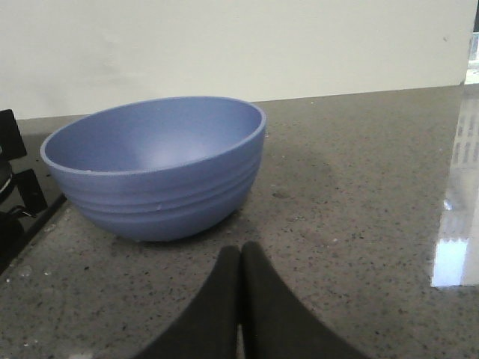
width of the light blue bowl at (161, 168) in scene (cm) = 12.0
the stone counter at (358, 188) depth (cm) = 29.6
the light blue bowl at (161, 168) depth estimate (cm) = 18.7
